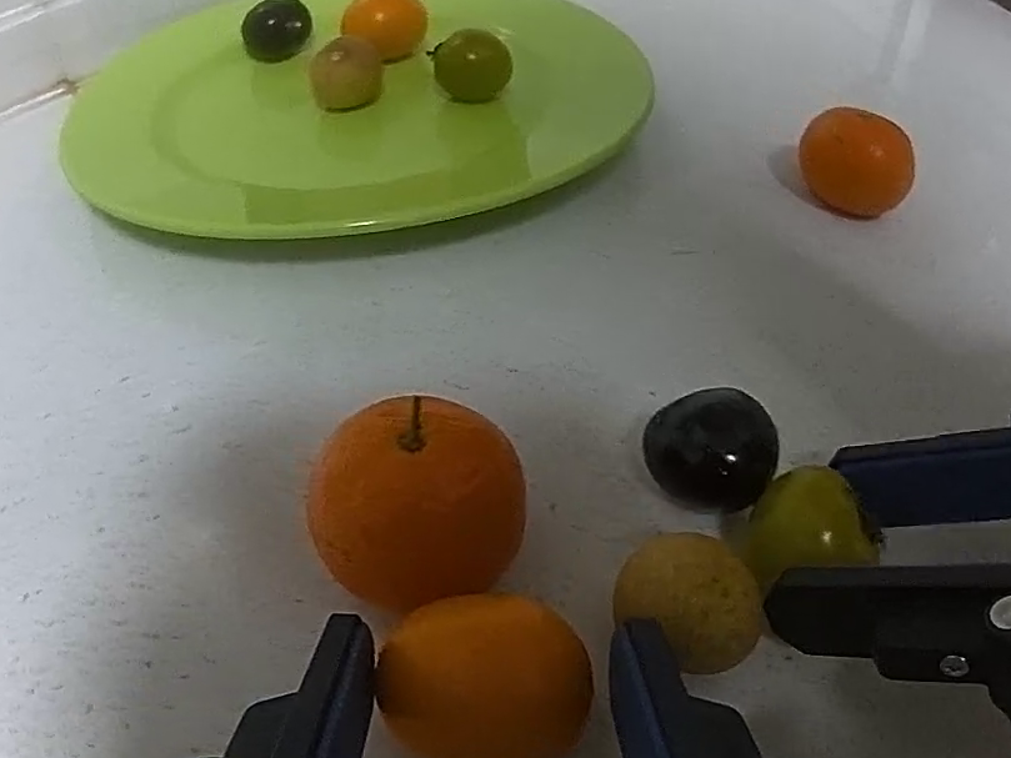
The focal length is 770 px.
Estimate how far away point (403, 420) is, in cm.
13.0
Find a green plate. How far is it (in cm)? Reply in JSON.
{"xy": [198, 139], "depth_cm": 24.5}
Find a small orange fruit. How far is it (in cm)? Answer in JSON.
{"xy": [857, 161], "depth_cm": 21.6}
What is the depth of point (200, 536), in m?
0.15
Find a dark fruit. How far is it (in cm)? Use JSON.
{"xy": [711, 443], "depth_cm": 14.5}
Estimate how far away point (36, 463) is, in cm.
16.4
